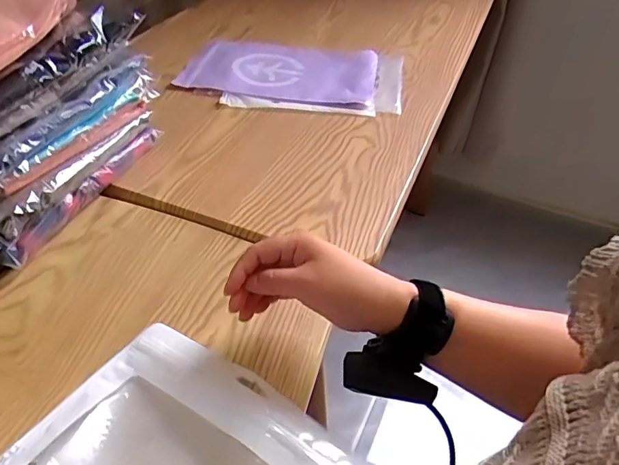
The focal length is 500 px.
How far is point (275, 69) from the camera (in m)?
0.830
